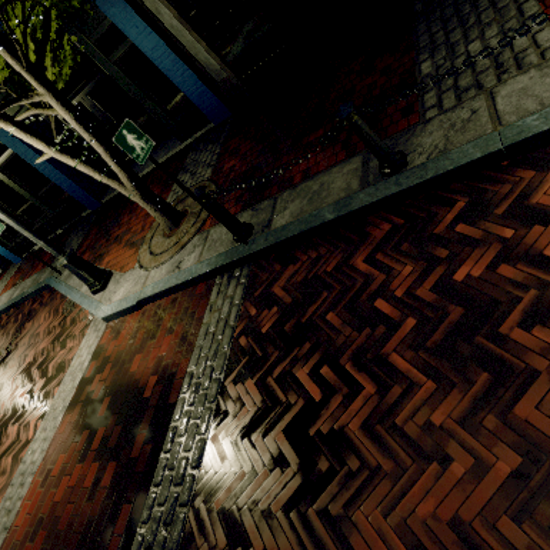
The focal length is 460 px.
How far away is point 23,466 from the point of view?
6272 millimetres

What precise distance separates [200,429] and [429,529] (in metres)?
2.22

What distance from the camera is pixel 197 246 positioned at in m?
6.33

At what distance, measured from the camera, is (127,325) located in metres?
6.68

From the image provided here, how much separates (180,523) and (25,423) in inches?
175

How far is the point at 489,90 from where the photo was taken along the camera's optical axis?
4.16 meters

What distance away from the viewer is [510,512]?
2.55m

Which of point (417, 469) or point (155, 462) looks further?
point (155, 462)

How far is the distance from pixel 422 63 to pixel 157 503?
17.4 ft

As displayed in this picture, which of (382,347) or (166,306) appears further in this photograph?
(166,306)

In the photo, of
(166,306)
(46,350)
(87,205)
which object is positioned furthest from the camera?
(87,205)

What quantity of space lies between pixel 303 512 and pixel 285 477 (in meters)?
0.28

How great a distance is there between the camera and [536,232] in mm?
3263

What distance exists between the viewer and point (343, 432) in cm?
340

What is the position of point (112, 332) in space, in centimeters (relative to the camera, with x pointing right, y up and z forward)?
(-248, -83, 690)

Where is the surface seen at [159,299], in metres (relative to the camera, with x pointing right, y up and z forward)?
(-1.66, -0.32, 6.46)

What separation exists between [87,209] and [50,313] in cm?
387

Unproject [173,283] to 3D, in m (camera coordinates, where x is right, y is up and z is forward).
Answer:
(-1.39, -0.09, 6.13)

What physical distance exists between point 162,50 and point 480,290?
285 inches

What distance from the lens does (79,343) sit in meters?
7.52

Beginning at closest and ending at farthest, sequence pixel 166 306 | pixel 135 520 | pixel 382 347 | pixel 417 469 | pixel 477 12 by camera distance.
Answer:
1. pixel 417 469
2. pixel 382 347
3. pixel 135 520
4. pixel 477 12
5. pixel 166 306

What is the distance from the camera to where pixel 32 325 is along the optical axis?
32.7 ft

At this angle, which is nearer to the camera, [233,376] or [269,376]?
[269,376]
